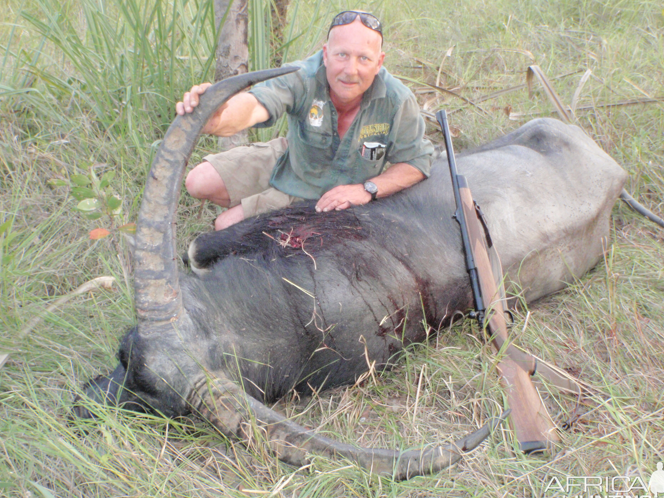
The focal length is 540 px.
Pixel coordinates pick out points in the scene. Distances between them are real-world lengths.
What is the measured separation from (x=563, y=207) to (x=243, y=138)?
77.8 inches

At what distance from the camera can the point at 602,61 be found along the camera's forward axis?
4514 millimetres

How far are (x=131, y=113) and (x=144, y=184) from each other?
43 cm

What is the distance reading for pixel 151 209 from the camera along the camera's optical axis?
170 cm

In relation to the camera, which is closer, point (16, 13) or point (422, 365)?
point (422, 365)

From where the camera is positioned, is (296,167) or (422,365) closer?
(422,365)

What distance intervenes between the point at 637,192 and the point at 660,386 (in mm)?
1745

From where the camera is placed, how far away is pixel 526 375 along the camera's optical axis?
86.2 inches

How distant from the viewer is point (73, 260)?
9.41 feet

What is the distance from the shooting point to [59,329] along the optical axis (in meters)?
2.42

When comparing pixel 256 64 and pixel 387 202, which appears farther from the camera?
pixel 256 64

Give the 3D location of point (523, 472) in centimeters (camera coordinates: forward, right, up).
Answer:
(191, 68, -79)

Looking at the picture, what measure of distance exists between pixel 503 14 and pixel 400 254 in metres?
3.66

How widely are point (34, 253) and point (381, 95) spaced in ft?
6.46

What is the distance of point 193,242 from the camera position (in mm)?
2587

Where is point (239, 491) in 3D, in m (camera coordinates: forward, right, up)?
(1.79, -0.31, -0.80)

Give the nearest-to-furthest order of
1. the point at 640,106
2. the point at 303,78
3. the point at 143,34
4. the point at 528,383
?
1. the point at 528,383
2. the point at 303,78
3. the point at 143,34
4. the point at 640,106

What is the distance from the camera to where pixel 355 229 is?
2515 mm

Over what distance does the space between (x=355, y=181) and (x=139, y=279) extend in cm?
141

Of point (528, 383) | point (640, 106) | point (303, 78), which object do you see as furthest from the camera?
point (640, 106)

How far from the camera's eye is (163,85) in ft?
10.7

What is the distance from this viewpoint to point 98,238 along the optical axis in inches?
92.0

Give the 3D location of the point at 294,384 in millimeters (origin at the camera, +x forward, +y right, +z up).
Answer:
(2237, -155, -559)
